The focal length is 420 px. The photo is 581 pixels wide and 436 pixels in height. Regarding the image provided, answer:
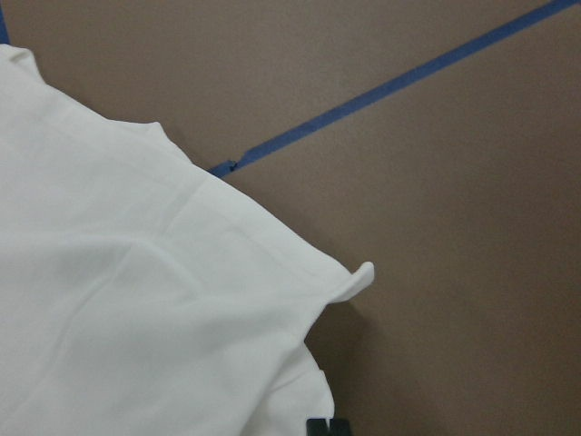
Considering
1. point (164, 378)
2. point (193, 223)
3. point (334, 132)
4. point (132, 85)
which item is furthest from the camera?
point (132, 85)

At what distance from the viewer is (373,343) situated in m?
0.225

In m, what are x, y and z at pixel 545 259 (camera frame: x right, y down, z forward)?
(0.138, 0.023, 0.229)

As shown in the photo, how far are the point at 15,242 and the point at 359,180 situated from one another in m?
0.207

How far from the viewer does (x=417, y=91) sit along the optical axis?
28.0 centimetres

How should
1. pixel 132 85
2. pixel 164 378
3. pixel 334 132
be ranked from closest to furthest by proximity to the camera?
pixel 164 378 < pixel 334 132 < pixel 132 85

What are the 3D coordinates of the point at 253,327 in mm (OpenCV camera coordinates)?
(-18, 52, 196)

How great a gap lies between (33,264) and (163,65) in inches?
6.76

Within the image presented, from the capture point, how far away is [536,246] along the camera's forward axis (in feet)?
0.761

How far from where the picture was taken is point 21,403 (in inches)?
8.45

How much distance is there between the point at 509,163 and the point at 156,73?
0.254 m

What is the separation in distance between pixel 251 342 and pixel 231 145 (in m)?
0.141

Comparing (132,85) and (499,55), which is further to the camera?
(132,85)

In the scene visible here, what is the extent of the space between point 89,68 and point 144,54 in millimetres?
46

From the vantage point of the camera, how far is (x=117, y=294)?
22.1 cm

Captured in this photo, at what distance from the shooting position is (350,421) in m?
0.213

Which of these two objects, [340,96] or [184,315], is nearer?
[184,315]

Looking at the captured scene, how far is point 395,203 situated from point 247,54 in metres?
0.159

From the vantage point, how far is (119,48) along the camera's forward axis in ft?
1.094

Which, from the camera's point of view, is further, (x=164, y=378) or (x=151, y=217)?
(x=151, y=217)

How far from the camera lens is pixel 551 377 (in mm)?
208

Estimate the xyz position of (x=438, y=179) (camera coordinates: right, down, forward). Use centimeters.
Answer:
(8.9, -2.3, 25.4)

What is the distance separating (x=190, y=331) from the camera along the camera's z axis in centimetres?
20.5
